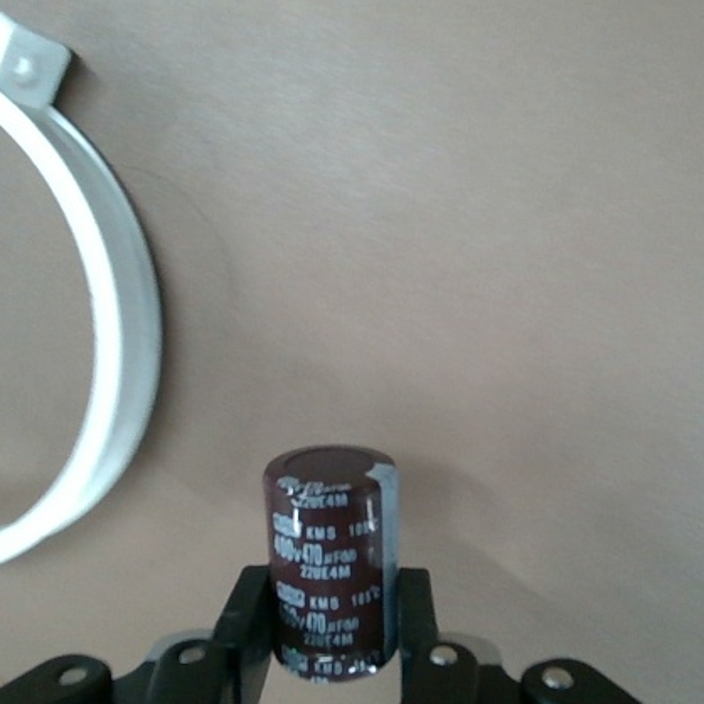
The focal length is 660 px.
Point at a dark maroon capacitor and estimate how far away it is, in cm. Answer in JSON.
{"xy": [329, 496], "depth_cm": 13.5}
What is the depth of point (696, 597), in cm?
18.9
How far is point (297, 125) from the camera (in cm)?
18.9
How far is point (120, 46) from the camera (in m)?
0.194
